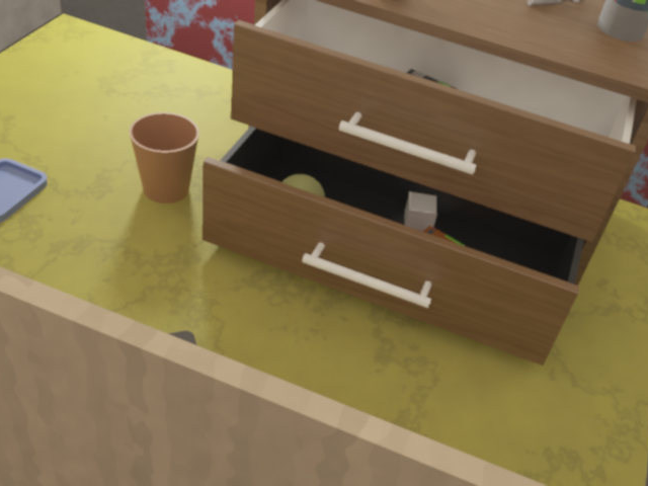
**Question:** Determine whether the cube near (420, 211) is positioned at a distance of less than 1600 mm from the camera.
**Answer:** yes

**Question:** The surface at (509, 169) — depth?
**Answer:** The range from the camera to the surface at (509, 169) is 864 mm.

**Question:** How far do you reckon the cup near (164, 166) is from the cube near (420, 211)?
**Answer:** The segment joining the cup near (164, 166) and the cube near (420, 211) has a length of 347 mm.

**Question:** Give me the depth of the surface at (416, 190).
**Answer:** Along the camera's viewing axis, the surface at (416, 190) is 1106 mm out.

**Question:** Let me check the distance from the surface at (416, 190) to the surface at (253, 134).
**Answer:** The surface at (416, 190) and the surface at (253, 134) sit about 245 mm from each other.

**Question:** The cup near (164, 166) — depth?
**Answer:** The estimated depth of the cup near (164, 166) from the camera is 1038 mm.

